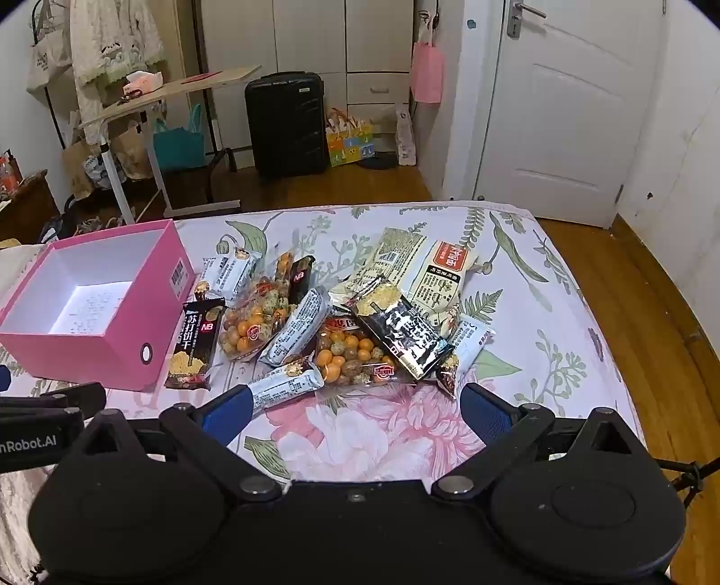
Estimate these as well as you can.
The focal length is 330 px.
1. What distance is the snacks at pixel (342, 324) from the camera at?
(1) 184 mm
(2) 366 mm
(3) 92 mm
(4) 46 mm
(2) 366 mm
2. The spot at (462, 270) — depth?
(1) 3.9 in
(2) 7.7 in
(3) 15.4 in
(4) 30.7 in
(3) 15.4 in
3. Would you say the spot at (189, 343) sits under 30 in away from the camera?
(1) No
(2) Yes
(2) Yes
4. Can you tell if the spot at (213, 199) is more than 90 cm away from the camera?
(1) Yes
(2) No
(1) Yes
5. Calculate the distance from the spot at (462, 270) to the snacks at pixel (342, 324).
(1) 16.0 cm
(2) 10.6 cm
(1) 16.0 cm
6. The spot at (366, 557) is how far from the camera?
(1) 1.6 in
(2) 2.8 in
(1) 1.6 in
